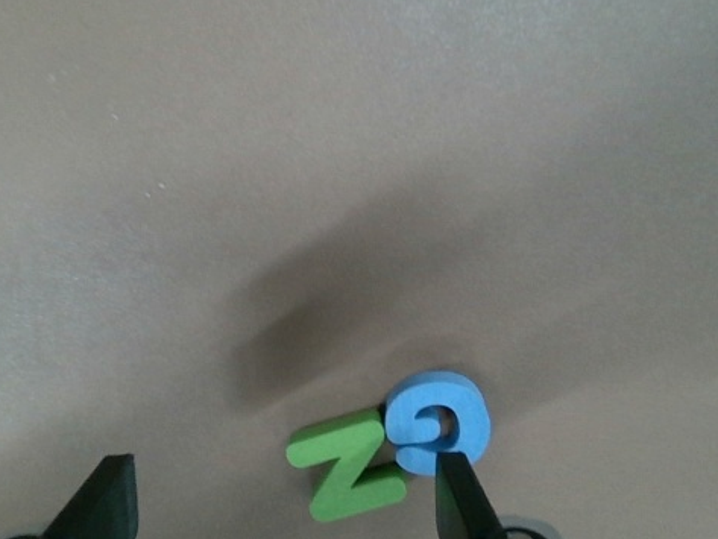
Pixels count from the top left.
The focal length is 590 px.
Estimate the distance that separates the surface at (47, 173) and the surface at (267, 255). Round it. 7 cm
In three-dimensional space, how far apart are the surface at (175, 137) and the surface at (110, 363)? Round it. 8 cm
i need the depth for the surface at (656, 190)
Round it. 17 cm
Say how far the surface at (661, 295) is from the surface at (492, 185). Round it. 6 cm
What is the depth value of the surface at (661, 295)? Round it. 18 cm
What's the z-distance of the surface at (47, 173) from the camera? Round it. 17 cm
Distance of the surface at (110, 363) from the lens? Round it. 19 cm
